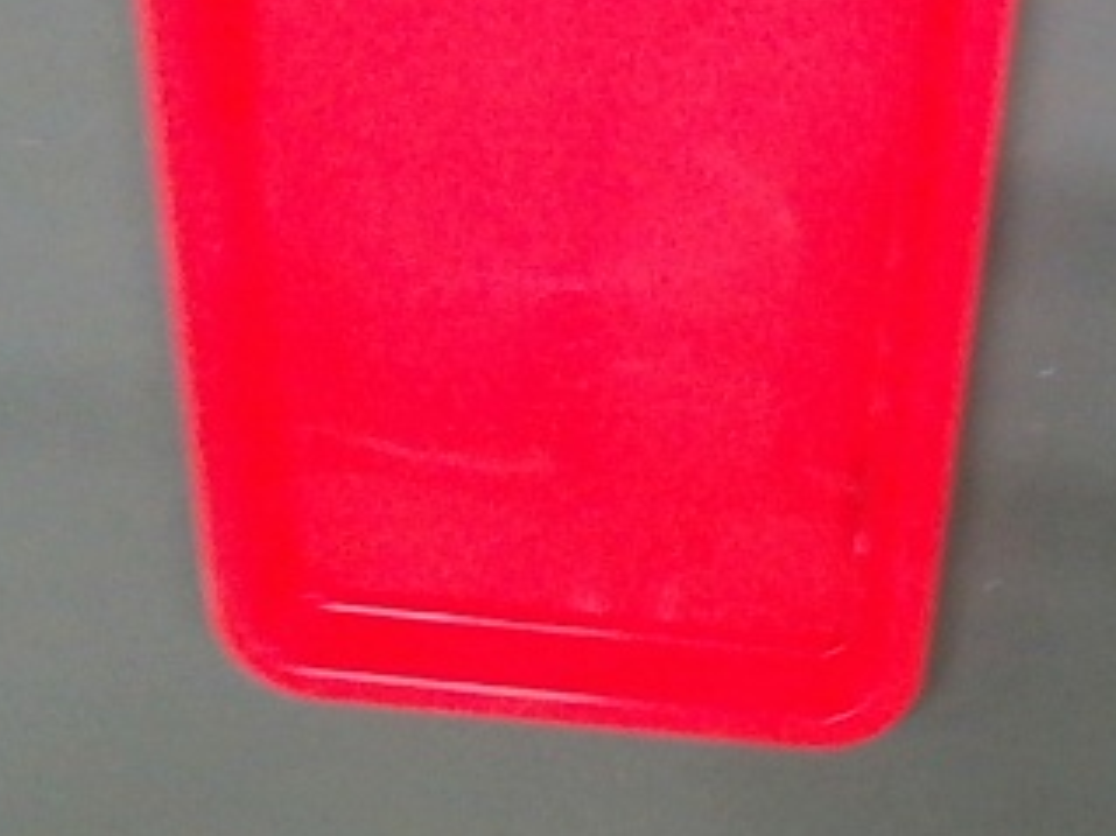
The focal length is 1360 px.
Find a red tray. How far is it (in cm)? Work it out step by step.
Position in the image: (575, 71)
Edge pixels: (164, 211), (978, 265)
Span in pixels = √((978 − 164)² + (265 − 211)²) = 816 px
Real span ≈ 26.7 cm
Distance from the camera = focal length × real span ÷ span in pixels = 1360 × 26.7 ÷ 816 = 44.5 cm
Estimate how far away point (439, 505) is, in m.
0.512
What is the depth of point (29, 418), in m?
0.511
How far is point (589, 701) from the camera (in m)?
0.518
